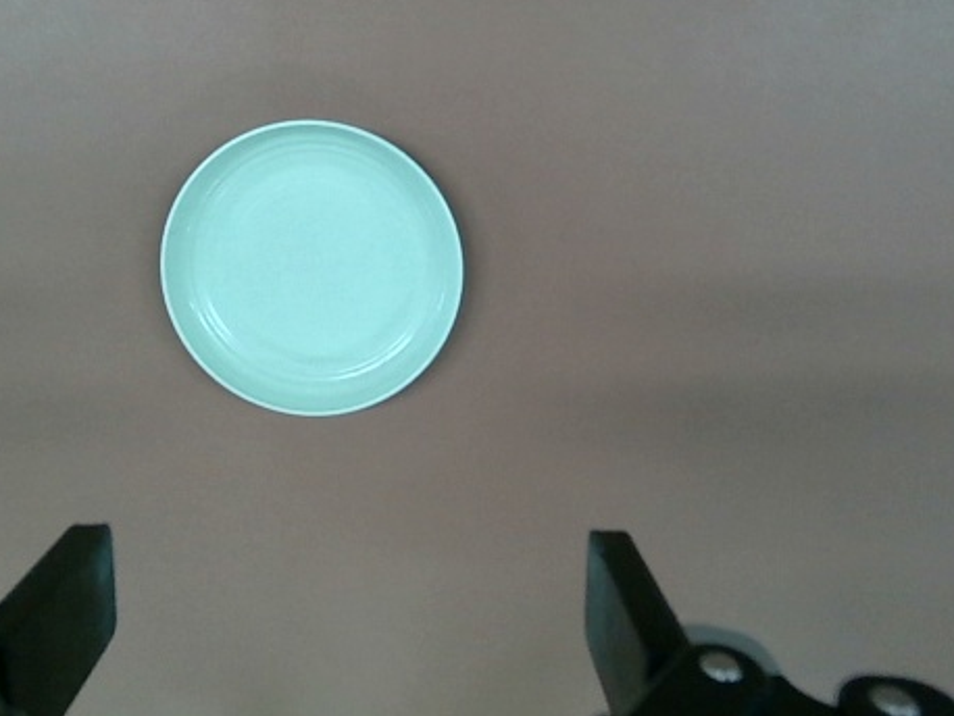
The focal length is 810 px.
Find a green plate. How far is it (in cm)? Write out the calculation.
Pixel: (311, 246)
Endpoints: (161, 268), (461, 268)
Size in the image = 461 - 161 = 300 px
Real size ≈ 19.9 cm
Depth = focal length * real size / size in the image = 810 * 19.9 / 300 = 53.7 cm
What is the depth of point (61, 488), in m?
0.59
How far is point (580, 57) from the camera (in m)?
0.52
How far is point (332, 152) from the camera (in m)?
0.53
